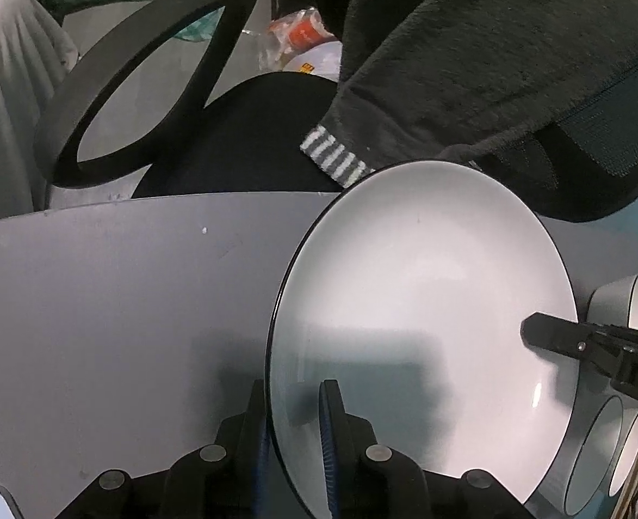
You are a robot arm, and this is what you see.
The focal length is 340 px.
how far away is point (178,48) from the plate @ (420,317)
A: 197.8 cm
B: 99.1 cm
B
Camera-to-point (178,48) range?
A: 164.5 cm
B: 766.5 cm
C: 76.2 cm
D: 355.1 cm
C
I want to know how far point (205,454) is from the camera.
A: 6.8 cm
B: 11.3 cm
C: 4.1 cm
A
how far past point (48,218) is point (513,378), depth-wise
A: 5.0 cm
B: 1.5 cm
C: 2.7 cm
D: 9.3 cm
C
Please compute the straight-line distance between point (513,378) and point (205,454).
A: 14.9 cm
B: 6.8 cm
A
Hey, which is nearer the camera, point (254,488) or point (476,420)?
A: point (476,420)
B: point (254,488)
B
